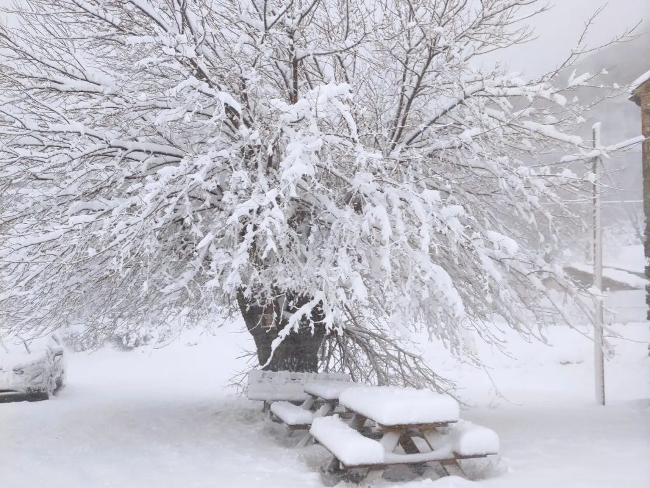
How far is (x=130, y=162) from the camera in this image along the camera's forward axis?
5.50 metres

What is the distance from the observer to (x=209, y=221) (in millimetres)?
5766

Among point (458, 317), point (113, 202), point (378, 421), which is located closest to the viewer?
point (378, 421)

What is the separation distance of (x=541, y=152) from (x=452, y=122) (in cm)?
121

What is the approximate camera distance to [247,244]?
13.2 feet

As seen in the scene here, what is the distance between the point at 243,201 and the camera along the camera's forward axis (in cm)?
471

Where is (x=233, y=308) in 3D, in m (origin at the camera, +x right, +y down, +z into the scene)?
(-1.21, 0.84, 6.83)

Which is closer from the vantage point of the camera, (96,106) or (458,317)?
(458,317)

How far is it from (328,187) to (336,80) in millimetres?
1402

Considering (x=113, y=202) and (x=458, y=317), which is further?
(x=113, y=202)

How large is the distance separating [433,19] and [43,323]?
5120 mm

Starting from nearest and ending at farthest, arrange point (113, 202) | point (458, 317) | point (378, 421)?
point (378, 421) < point (458, 317) < point (113, 202)

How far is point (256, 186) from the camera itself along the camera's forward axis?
446 centimetres

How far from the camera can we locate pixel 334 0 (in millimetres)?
6273

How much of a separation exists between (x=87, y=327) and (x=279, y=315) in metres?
2.17

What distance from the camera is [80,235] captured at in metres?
4.52

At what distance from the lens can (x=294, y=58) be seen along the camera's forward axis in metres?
4.89

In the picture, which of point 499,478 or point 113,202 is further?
point 113,202

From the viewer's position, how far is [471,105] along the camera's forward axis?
216 inches

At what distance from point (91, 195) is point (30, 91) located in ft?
4.11

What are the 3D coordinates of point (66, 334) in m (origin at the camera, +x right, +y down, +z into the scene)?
(-4.62, 1.62, 9.28)

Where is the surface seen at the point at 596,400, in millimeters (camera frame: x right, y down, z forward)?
(3832, 2209, 7320)

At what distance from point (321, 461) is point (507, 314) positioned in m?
2.43
